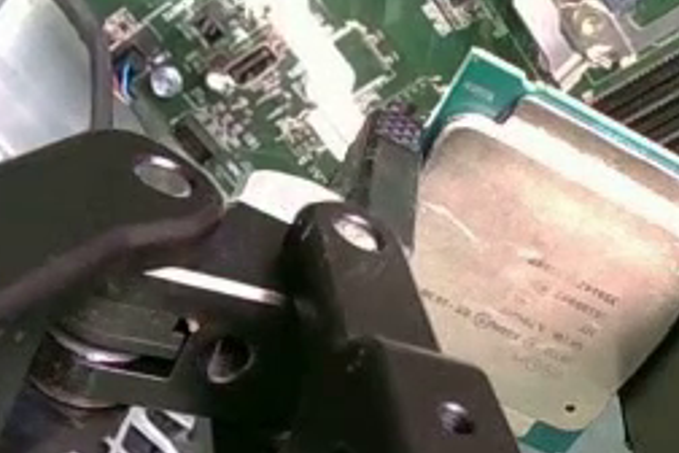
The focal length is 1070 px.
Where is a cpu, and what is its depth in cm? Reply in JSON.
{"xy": [556, 265], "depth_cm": 14.9}
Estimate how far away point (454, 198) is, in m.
0.145
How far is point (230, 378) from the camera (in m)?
0.114
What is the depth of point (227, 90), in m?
0.278
